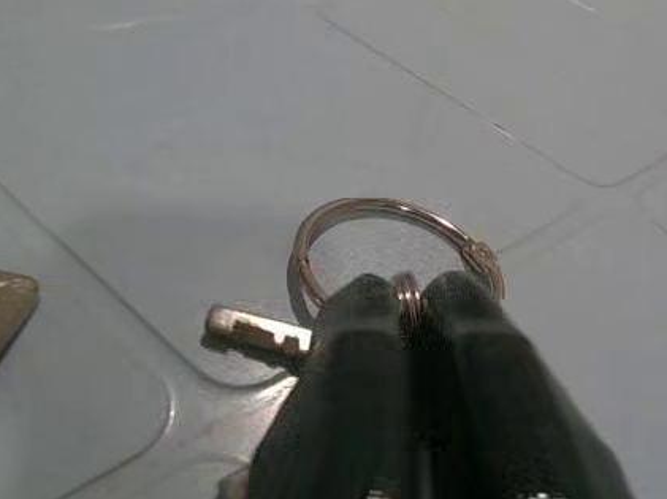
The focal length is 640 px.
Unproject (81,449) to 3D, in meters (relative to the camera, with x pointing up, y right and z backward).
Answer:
(-0.027, -0.035, -0.089)

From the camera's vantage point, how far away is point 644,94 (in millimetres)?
200

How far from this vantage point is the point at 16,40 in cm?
15.5

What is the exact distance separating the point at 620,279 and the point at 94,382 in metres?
0.10

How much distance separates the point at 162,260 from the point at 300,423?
0.05 meters

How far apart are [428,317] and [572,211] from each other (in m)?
0.07

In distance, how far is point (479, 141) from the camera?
163mm

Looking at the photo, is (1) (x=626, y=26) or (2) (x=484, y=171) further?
(1) (x=626, y=26)

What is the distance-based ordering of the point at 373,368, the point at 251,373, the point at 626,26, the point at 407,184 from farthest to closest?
1. the point at 626,26
2. the point at 407,184
3. the point at 251,373
4. the point at 373,368

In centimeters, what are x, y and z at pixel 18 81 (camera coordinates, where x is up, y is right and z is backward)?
(3.7, -6.9, -14.4)

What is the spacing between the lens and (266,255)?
121mm

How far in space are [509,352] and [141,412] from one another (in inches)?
2.12

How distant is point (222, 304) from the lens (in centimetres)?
11.0

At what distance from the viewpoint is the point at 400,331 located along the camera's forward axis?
93mm

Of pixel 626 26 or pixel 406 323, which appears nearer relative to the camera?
pixel 406 323

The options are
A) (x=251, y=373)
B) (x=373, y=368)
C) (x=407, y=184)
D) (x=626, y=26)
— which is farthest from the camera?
(x=626, y=26)

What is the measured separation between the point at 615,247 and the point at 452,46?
87 millimetres

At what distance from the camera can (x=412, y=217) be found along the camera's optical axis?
0.14 m

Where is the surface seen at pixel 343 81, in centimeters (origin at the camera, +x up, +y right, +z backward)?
(4.4, 0.3, -17.0)

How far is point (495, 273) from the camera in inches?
5.12

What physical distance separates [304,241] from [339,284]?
0.036 ft

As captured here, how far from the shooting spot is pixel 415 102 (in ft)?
0.56

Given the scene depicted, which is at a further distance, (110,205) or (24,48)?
(24,48)
